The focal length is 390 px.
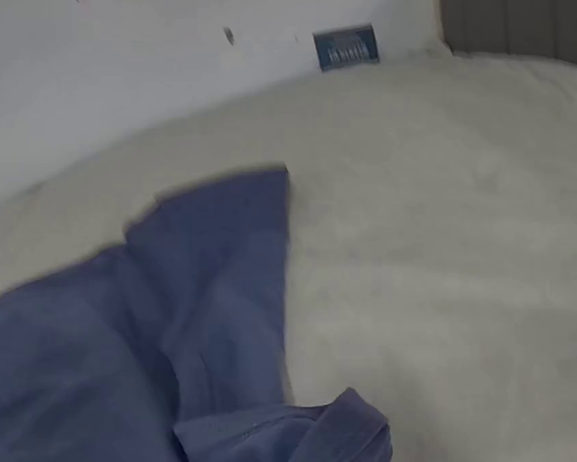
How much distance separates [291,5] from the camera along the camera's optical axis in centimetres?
101.3

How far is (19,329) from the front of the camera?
0.990 feet

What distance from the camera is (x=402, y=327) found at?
211 mm

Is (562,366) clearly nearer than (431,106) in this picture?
Yes

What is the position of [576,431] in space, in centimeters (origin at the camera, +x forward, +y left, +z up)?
(13.0, -13.8, -8.5)

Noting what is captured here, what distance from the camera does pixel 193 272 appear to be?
0.292m

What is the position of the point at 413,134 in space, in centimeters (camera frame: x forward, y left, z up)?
(44.6, -14.5, 12.2)

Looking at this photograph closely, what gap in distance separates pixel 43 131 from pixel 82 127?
0.416 feet

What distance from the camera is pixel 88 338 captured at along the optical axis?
0.862 ft

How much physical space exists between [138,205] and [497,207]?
1.347 feet

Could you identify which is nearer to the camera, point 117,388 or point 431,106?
point 117,388

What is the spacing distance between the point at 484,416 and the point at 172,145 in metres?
0.695

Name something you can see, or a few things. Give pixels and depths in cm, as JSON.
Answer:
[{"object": "shirt", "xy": [19, 443], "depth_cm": 20.0}]

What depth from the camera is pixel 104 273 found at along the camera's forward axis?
332 millimetres

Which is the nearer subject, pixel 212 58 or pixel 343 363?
pixel 343 363

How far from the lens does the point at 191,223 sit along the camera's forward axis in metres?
0.338

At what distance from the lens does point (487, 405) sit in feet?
0.512

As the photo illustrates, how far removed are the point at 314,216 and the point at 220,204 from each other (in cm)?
8.5
